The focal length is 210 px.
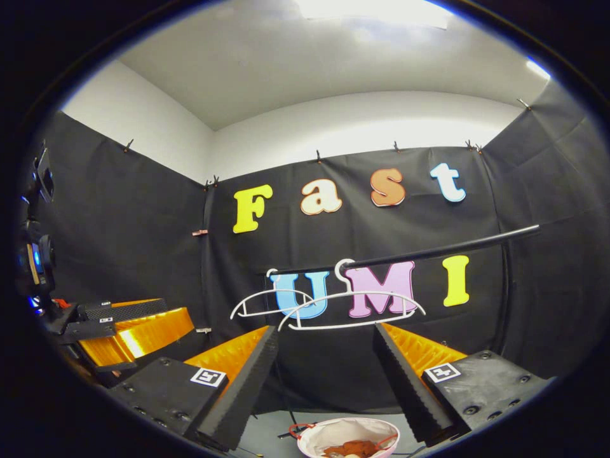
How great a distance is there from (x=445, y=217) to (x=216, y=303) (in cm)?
147.1

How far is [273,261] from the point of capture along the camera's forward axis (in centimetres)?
111.3

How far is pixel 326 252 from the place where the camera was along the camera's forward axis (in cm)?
105.2

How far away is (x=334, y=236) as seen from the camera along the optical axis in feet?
3.487

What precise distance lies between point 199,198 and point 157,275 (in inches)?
27.31

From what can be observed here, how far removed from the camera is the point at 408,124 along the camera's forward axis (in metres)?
1.459

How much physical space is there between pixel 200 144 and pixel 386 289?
2375 mm

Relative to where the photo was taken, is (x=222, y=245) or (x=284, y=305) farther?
(x=222, y=245)

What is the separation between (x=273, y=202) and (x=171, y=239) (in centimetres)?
66.8

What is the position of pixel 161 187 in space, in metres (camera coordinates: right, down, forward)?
(-0.858, -0.283, 0.950)

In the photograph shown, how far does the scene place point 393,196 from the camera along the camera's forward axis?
1.022 meters

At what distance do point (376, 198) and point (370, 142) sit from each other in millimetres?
808

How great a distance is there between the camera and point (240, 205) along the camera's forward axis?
125.3 centimetres

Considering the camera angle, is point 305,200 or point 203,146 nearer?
point 305,200

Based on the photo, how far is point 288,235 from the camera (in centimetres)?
112.9

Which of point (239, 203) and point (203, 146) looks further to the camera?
point (203, 146)

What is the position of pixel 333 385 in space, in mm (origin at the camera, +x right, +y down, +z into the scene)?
(139, 1003, 809)

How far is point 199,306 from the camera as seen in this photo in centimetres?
105.3

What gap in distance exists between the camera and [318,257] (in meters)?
1.058

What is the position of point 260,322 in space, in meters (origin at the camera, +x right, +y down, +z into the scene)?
(-0.266, 0.606, 1.041)

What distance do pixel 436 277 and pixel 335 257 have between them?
0.549m

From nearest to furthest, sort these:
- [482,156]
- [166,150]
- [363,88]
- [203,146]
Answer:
1. [482,156]
2. [166,150]
3. [363,88]
4. [203,146]

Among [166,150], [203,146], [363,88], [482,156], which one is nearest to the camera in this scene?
[482,156]
